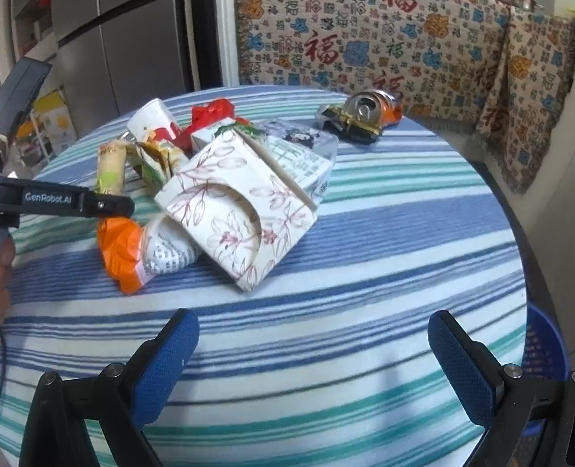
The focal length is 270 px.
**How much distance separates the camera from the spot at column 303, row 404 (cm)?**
11.7 centimetres.

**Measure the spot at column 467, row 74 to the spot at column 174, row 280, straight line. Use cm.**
104.6 centimetres.

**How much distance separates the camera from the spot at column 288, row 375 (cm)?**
12.9 centimetres.

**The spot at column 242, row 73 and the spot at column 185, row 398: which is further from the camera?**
The spot at column 242, row 73.

